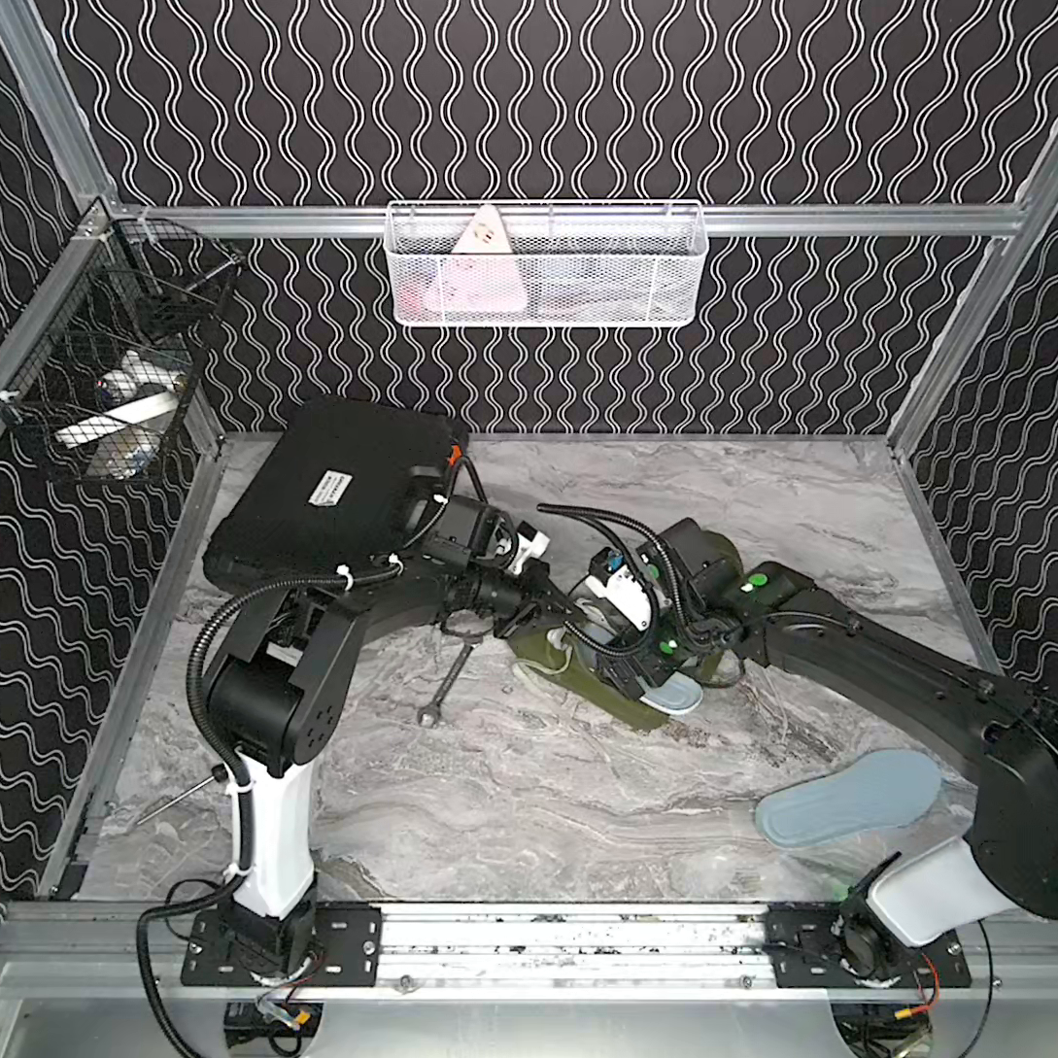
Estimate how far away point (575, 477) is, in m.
1.18
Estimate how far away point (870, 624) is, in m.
0.56
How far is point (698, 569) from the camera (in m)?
0.67
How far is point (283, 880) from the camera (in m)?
0.63
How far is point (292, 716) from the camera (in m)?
0.52
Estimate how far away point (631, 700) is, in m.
0.77
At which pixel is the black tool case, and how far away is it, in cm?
(328, 502), 104.9 cm
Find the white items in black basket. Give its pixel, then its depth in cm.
(137, 392), 86.8 cm
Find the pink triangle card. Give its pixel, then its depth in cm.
(481, 272), 88.1 cm
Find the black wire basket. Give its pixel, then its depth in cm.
(102, 363), 96.2 cm
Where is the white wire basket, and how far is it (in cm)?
(569, 264), 130.2 cm
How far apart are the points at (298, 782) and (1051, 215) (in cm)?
110.0
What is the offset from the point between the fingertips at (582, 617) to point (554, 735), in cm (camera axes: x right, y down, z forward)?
-3.6, 14.7, -0.8
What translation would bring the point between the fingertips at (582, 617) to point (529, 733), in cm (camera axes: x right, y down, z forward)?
-6.8, 14.5, -0.5
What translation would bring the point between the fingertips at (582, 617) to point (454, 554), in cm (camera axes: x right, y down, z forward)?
-15.2, -8.6, -10.8
